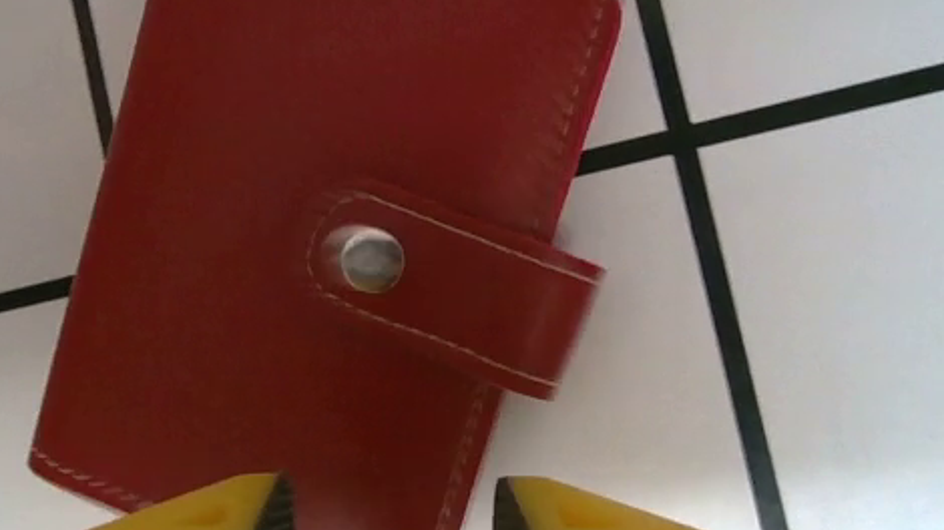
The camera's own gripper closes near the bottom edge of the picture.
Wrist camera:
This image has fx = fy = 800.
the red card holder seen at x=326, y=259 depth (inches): 5
